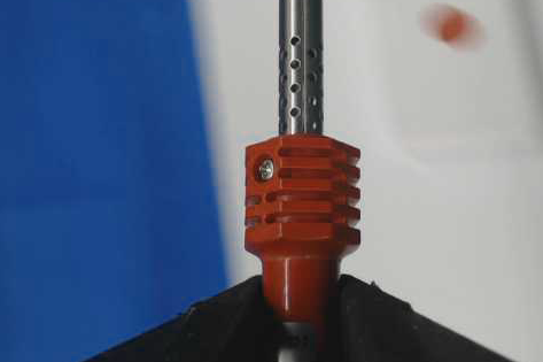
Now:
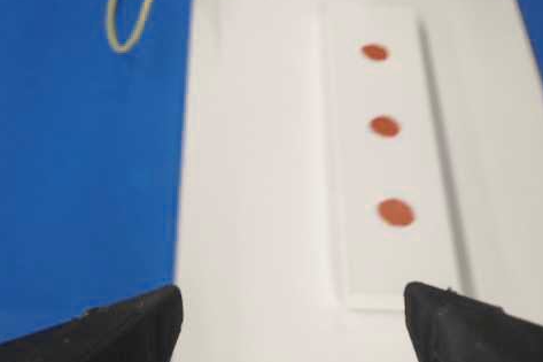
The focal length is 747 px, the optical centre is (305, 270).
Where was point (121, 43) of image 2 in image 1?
out of view
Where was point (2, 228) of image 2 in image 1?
[0, 113]
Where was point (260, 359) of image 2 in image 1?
hidden
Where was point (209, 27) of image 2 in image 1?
out of view
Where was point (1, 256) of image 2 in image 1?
[8, 147]
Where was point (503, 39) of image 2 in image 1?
out of view
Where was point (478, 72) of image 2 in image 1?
out of view
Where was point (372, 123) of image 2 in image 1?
out of view
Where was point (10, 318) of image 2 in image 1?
[34, 215]
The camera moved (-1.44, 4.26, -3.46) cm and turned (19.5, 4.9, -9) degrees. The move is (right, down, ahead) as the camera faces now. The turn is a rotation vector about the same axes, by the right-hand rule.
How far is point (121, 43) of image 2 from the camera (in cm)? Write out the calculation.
Same point in image 1: out of view, so can't triangulate
Estimated depth ~ 45.4 cm
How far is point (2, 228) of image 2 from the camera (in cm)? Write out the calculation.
Same point in image 1: (0, 113)
Lens distortion: small
With the camera's turn undone = (0, 113) rotated by (-19.5, -4.9, 9) degrees = (-60, 316)
Parallax in y = 316 - 228 = 88 px
Pixels from centre = 316 - 270 = 46 px
Depth = (focal length * move down - pixels from centre * move ahead) / parallax = (747 * 4.26 - 46 * (-3.46)) / 88 = (3182.22 - (-159.16)) / 88 = 3341.38 / 88 = 38.0 cm
